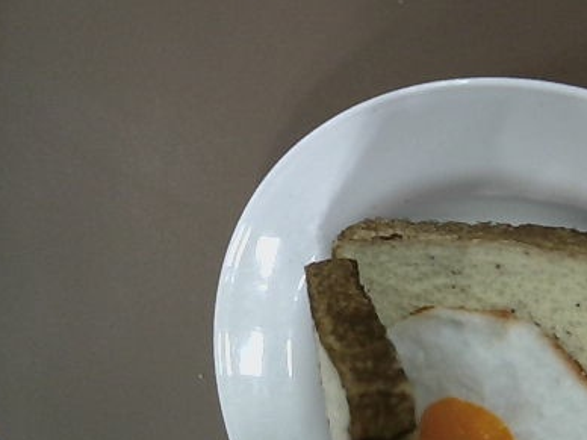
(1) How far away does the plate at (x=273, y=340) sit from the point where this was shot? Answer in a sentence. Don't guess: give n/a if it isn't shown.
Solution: That's 10.9 inches.
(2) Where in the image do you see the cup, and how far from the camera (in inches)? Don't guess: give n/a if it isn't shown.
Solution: n/a
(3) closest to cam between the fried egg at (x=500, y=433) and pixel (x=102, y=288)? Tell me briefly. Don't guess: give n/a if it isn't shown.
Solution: The fried egg at (x=500, y=433), I think.
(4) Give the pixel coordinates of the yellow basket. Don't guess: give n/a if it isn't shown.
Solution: n/a
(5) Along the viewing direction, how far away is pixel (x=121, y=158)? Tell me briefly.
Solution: Maybe 13.4 inches.
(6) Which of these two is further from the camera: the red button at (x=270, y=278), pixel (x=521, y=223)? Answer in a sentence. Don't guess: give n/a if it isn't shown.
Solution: n/a
